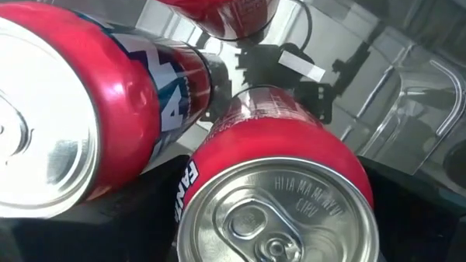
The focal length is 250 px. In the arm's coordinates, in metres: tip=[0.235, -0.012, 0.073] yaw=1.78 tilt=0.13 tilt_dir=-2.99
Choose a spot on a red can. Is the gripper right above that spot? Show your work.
Red can: pixel (273, 186)
Spot straight below the gripper: (274, 168)
Error right in the image: about -0.004 m
Error up in the image: about 0.013 m (measured in the arm's xy plane; from this camera angle, the point appears below the landing spot)
Image right, in the arm's axes = (cos(yaw), sin(yaw)) = (cos(1.78), sin(1.78)) = (-0.208, 0.978)
Image up, in the arm's axes = (-sin(yaw), cos(yaw)) = (-0.978, -0.208)
Move = error right * image right + error up * image up = -0.004 * (-0.208, 0.978) + 0.013 * (-0.978, -0.208) = (-0.012, -0.007) m
Goal = tip + move = (0.235, -0.012) + (-0.012, -0.007) = (0.223, -0.019) m
Distance to move = sqrt((-0.012)^2 + (-0.007)^2) = 0.014 m
Lined up (within 0.02 m)? 0.014 < 0.02, so yes
